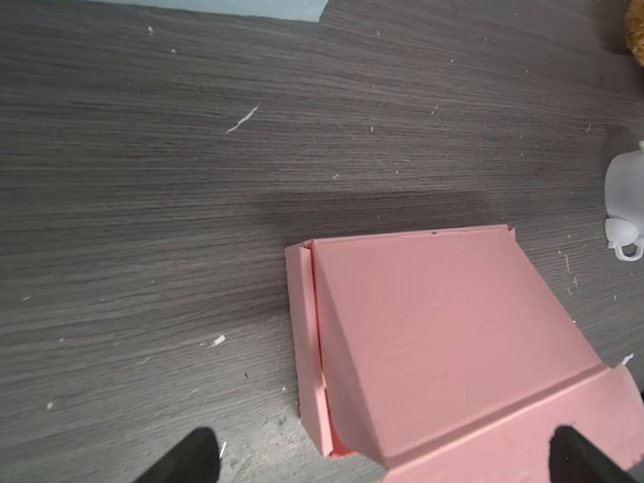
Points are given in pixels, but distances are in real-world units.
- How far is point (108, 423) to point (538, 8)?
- Approx. 0.431 m.
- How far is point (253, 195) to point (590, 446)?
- Approx. 0.185 m.
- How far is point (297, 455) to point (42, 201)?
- Approx. 0.181 m.
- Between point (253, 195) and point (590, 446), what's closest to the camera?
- Point (590, 446).
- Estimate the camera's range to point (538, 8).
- Approx. 0.298 m.
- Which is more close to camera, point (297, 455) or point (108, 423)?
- Point (108, 423).
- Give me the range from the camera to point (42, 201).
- Approx. 0.181 m.
